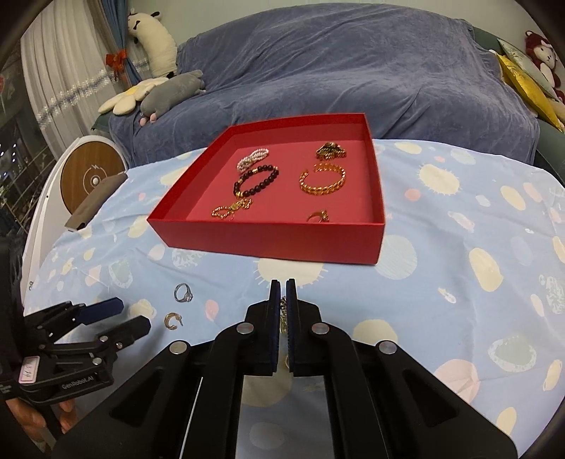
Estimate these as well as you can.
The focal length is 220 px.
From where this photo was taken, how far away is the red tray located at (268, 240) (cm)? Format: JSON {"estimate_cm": 18.1}
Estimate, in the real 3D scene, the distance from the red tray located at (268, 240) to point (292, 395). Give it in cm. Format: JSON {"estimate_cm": 12.5}
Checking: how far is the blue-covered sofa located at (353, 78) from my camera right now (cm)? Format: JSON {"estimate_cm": 67.0}
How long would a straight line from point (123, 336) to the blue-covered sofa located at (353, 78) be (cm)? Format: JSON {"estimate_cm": 96.0}
